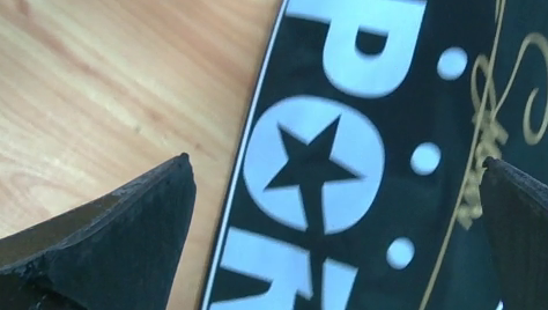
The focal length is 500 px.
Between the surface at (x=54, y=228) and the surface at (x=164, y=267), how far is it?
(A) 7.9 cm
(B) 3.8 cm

(B) 3.8 cm

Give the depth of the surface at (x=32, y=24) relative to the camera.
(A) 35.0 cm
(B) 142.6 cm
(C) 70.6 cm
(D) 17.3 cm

(A) 35.0 cm

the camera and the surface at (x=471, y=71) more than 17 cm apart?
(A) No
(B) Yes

(B) Yes

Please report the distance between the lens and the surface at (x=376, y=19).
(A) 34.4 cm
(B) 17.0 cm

(A) 34.4 cm

